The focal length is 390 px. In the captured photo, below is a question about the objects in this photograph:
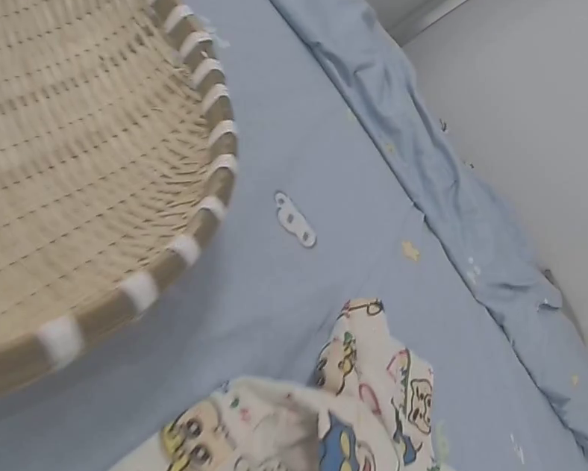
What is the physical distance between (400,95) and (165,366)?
55.1 cm

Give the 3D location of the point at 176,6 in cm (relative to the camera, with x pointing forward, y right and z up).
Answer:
(22.0, -7.3, 13.3)

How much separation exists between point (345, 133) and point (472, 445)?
40.4cm

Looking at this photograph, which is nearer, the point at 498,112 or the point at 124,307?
the point at 124,307

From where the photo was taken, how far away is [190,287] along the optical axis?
21.7 centimetres

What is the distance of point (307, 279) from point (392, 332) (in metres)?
0.10

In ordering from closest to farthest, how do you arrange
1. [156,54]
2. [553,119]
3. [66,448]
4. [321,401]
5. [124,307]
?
[124,307] → [66,448] → [321,401] → [156,54] → [553,119]

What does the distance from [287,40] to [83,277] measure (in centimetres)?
46.2

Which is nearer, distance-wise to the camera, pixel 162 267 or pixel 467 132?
pixel 162 267

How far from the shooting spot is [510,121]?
1316 millimetres

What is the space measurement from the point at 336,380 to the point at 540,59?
1.48 metres

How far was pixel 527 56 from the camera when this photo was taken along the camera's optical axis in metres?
1.21

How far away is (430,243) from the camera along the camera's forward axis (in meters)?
0.52

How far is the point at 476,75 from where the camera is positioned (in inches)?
51.76

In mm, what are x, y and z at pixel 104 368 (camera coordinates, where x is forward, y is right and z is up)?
(162, -86, -54)

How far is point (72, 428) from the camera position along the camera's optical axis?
139mm

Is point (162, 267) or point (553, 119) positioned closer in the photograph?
point (162, 267)

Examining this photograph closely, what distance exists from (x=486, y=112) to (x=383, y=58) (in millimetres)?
942

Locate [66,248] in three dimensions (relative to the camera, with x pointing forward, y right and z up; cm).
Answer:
(17.0, -10.2, -0.2)

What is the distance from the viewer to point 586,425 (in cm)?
60.3

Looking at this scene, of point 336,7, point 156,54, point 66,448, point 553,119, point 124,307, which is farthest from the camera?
point 553,119

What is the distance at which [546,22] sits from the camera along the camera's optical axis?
113.3 centimetres

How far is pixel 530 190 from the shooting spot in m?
1.36
